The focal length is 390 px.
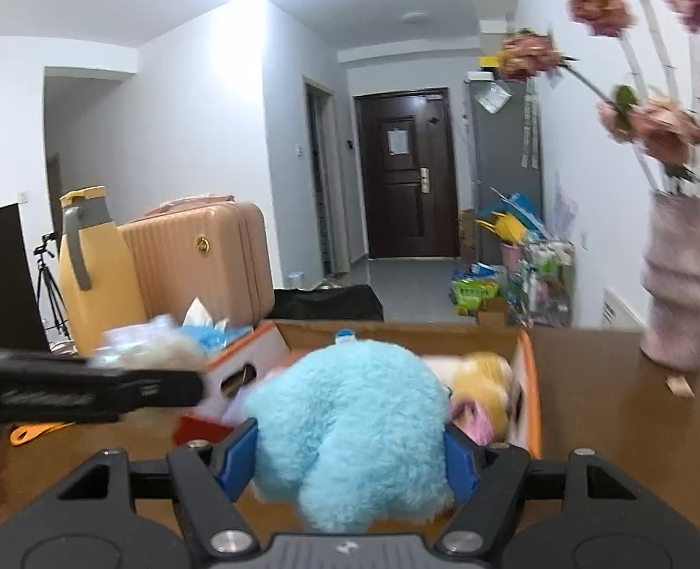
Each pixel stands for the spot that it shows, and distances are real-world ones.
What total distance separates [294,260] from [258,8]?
2165mm

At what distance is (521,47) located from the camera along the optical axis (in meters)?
0.321

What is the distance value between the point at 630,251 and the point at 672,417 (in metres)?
0.975

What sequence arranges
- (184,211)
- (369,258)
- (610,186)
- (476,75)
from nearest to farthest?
(184,211)
(610,186)
(476,75)
(369,258)

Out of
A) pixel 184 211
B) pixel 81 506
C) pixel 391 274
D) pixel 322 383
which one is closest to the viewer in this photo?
pixel 81 506

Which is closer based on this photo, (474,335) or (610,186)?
(474,335)

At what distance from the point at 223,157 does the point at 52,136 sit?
2691 mm

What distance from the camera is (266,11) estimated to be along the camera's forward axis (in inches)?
103.00

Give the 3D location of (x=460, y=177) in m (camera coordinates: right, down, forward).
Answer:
(1.305, -1.295, 4.468)

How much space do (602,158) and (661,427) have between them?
1.368 meters

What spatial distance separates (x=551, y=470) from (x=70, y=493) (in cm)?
11.0

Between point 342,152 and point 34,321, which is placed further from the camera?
point 342,152

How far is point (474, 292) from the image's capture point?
272.0 centimetres

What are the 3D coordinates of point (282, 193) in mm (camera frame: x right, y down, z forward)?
(-529, -723, 3031)

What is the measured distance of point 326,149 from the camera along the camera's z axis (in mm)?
4043

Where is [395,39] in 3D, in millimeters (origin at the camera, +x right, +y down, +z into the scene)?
(508, -2830, 3856)

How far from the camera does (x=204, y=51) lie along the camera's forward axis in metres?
2.688

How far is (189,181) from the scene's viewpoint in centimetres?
300.3

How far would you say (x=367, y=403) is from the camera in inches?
4.75

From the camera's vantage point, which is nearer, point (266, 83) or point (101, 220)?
point (101, 220)

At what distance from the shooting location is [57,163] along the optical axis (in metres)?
3.470

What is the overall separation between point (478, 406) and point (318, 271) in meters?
3.449

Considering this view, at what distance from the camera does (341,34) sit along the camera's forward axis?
365.7 centimetres
